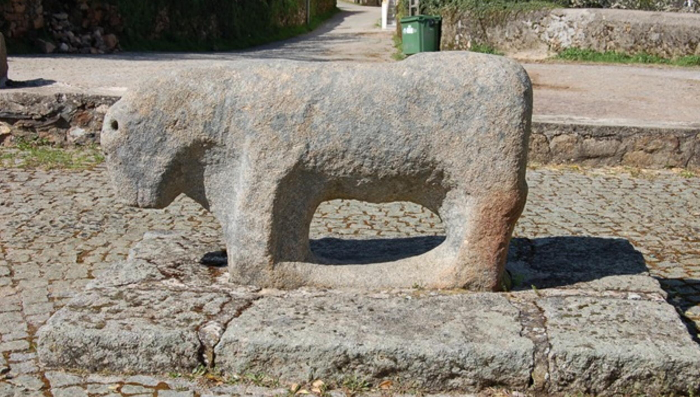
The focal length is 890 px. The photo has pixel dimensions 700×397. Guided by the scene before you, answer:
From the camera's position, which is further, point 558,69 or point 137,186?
point 558,69

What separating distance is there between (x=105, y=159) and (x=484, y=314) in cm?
208

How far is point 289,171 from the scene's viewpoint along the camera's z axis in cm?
434

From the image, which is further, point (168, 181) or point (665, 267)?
point (665, 267)

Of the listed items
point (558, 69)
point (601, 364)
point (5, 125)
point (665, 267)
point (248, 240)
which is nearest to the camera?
point (601, 364)

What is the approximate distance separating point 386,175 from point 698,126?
5.46 m

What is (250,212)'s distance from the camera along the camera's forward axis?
4402mm

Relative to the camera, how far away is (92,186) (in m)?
7.67

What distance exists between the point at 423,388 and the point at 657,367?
994mm

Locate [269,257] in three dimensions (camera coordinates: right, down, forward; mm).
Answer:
(-406, 299, 4461)

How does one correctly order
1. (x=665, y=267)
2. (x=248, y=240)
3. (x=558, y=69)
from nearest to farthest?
(x=248, y=240) → (x=665, y=267) → (x=558, y=69)

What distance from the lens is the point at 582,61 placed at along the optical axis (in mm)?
15266

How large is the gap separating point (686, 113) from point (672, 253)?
4.52 metres

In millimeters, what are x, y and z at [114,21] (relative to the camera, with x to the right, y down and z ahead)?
(-4632, -3487, 17438)

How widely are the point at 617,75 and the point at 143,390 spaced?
11.2 metres

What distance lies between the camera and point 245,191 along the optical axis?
4.39 meters

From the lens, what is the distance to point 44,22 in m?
16.0

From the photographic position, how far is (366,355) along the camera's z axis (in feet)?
12.5

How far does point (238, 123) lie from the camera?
435cm

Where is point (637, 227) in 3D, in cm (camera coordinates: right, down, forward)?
(218, 22, 671)

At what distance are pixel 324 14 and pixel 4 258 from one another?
88.3 ft

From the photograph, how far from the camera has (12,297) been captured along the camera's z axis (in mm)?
5012

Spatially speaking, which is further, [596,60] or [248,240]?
[596,60]
